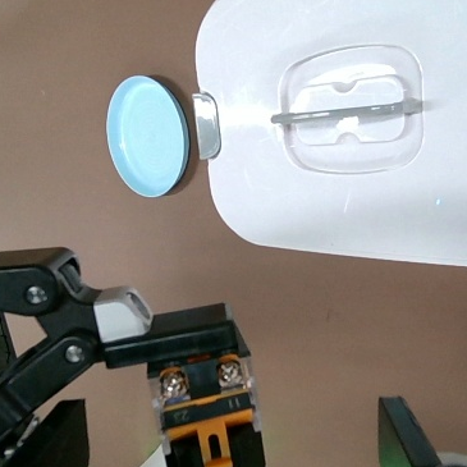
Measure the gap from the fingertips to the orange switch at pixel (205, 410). Roughly 3.3 cm.
